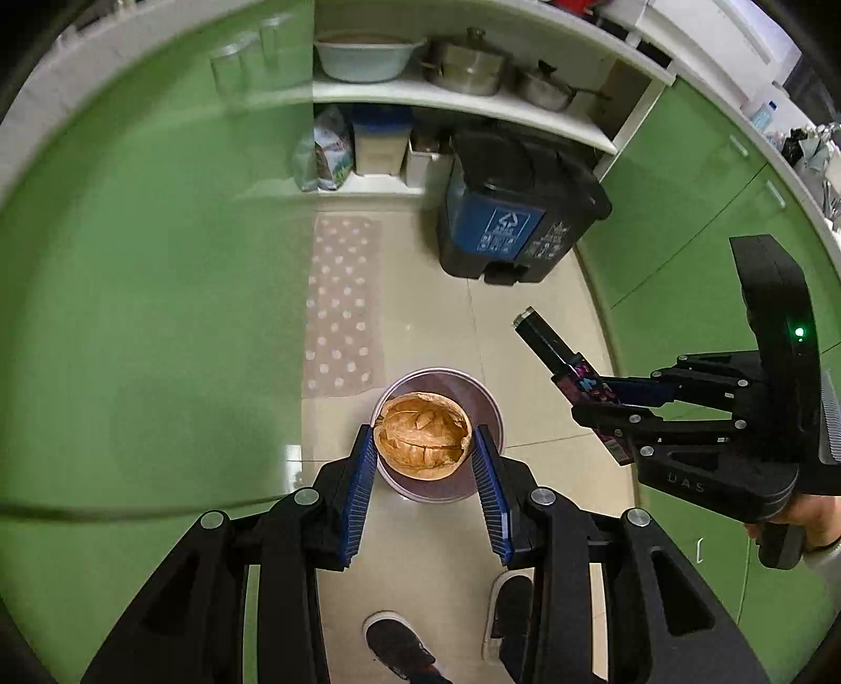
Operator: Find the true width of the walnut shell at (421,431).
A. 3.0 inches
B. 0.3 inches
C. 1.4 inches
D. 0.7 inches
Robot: C
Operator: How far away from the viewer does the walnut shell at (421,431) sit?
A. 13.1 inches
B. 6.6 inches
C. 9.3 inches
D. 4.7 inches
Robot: D
